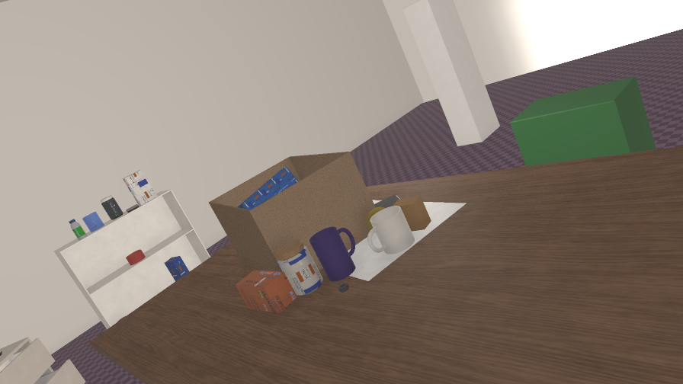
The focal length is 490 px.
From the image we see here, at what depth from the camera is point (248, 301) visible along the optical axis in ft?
3.849

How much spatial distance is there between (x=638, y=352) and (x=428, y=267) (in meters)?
0.448

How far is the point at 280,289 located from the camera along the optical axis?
110.2 centimetres

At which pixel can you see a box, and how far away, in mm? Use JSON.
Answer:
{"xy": [267, 291], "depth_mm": 1080}

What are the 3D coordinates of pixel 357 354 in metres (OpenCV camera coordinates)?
(0.026, 0.273, 0.823)

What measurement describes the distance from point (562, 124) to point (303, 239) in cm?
138.9

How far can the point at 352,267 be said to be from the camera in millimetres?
1123

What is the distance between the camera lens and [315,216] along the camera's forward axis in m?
1.207

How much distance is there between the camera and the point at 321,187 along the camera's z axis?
1.212 metres

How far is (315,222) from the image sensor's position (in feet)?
3.959

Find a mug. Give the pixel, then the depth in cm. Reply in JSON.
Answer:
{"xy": [334, 252], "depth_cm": 109.5}

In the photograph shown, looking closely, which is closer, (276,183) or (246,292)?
(246,292)

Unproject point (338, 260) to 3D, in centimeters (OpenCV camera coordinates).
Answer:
(-0.8, 15.5, 110.1)

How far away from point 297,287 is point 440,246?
33.3cm

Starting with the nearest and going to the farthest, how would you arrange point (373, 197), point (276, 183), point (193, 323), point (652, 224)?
point (652, 224)
point (193, 323)
point (276, 183)
point (373, 197)

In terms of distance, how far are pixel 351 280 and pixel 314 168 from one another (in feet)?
1.561

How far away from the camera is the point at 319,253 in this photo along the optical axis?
3.612ft

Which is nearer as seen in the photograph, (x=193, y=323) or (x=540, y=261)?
(x=540, y=261)

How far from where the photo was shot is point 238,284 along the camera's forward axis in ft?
3.824
